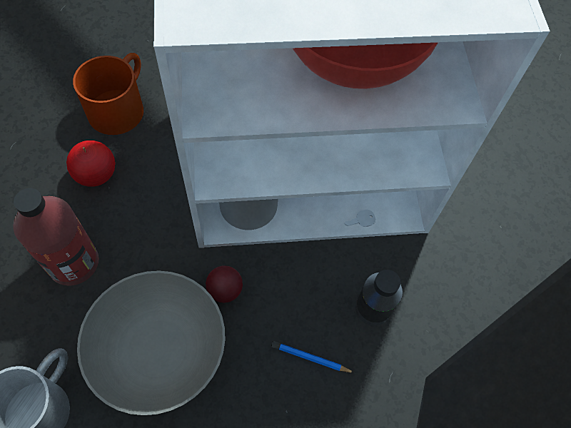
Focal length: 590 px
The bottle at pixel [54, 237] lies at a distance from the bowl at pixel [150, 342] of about 18.5 centimetres.
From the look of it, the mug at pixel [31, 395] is 72.2 centimetres from the camera.
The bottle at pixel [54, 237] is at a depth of 68.2 centimetres.
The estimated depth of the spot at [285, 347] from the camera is 75.8 centimetres.
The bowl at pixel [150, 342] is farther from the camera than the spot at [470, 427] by 32.1 centimetres.
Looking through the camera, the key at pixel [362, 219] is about 84.4 centimetres away.
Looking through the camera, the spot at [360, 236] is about 84.1 centimetres away.
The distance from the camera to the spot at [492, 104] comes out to 59.8 centimetres.
